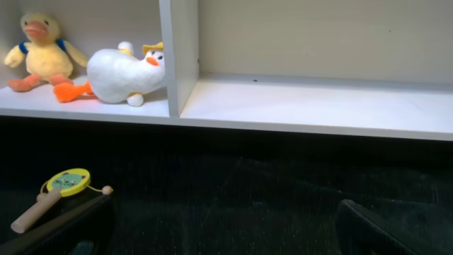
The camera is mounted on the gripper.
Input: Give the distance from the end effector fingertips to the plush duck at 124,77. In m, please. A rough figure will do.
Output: around 0.27 m
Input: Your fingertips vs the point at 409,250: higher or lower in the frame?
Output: higher
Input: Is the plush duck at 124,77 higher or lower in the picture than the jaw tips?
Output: higher
